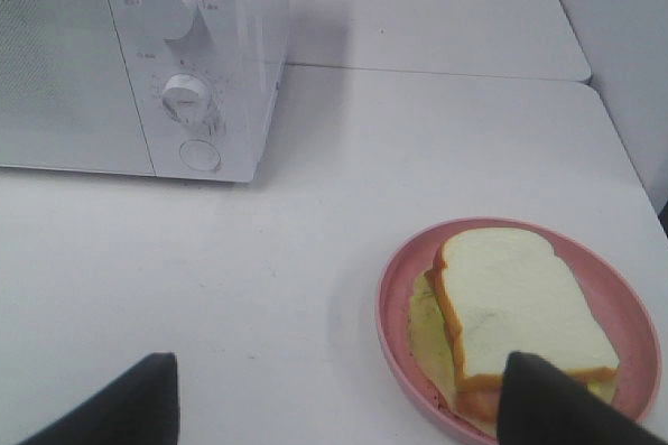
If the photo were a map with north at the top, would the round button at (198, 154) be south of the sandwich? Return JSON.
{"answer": "no"}
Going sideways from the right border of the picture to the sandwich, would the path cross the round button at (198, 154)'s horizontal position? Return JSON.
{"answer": "no"}
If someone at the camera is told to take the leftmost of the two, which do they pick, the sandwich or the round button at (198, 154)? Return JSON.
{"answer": "the round button"}
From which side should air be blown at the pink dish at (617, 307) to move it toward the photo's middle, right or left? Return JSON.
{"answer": "right"}
